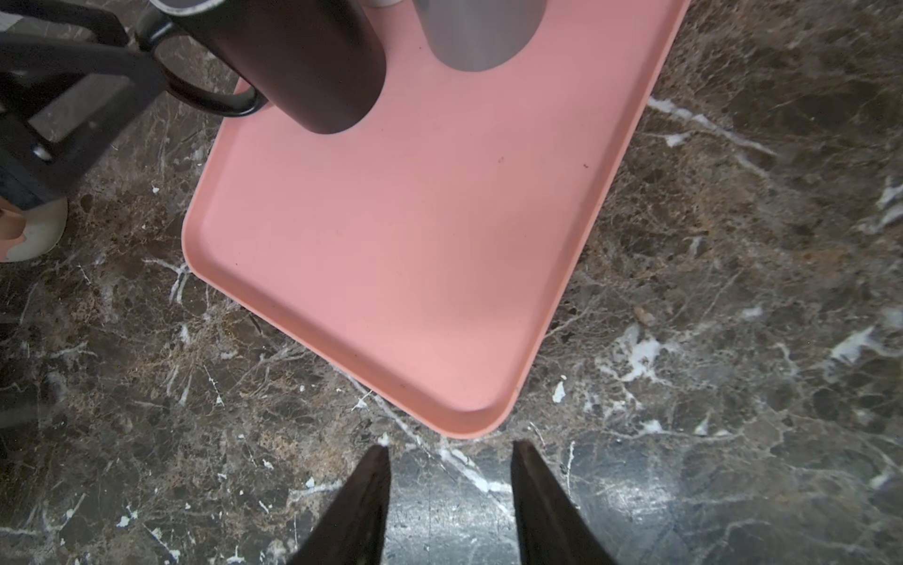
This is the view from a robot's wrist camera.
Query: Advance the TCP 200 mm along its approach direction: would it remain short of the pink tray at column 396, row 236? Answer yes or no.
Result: no
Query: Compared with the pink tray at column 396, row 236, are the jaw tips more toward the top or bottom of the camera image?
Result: bottom
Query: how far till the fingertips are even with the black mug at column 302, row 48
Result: about 14.3 cm
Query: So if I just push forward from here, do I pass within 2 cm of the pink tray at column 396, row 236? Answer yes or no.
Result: no
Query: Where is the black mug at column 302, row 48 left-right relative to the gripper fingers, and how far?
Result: 7.8 cm left
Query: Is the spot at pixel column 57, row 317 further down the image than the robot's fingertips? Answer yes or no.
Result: no
